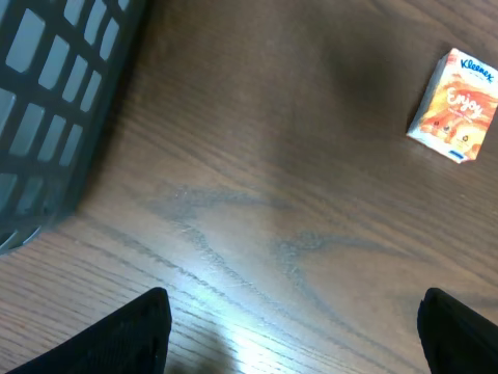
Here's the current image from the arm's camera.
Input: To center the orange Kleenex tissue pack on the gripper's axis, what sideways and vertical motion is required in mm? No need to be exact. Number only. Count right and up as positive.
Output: (+119, +8)
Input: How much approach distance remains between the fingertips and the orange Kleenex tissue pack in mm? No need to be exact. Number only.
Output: 176
